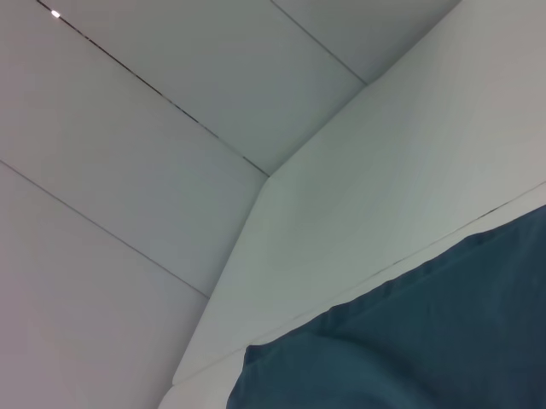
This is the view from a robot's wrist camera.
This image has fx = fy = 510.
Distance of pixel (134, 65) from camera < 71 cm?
no
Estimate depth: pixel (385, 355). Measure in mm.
454 mm
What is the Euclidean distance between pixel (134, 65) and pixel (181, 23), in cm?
17.6 cm
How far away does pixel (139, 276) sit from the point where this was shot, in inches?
41.6 in
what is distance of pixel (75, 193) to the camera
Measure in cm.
105.7 cm
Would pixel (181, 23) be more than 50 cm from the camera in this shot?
yes
